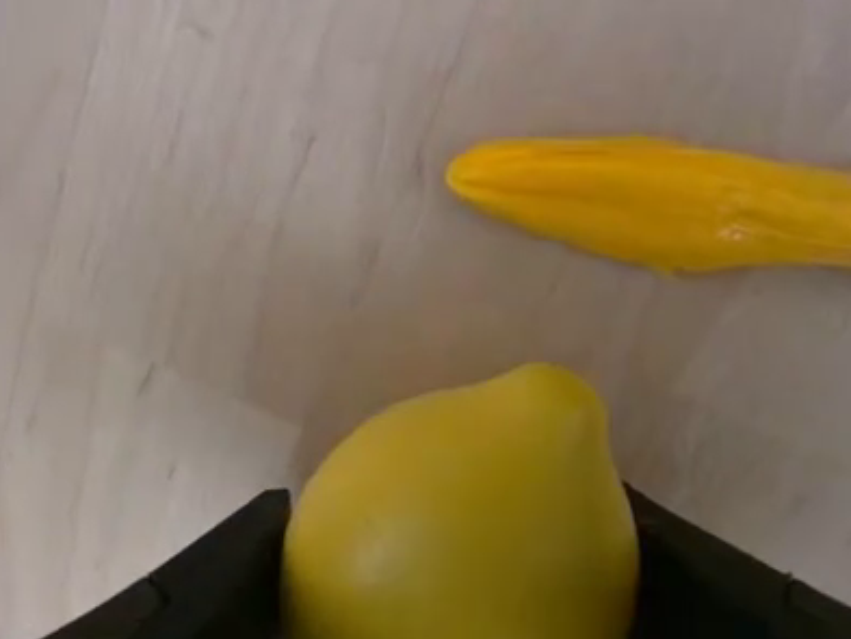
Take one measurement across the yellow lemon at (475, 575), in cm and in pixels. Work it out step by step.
True size ~ 4.2 cm
Edges: (286, 625), (636, 533)
Size in the image = sqrt((636 - 286)**2 + (625 - 533)**2) = 362 px
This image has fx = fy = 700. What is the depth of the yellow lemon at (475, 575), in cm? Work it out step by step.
Depth = focal length * true size / size in the image = 700 * 4.2 / 362 = 8.1 cm
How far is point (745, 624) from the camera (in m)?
0.064
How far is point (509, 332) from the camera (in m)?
0.094
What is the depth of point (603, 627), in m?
0.078
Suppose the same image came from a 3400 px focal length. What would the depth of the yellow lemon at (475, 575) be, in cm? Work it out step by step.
Depth = focal length * true size / size in the image = 3400 * 4.2 / 362 = 39.4 cm
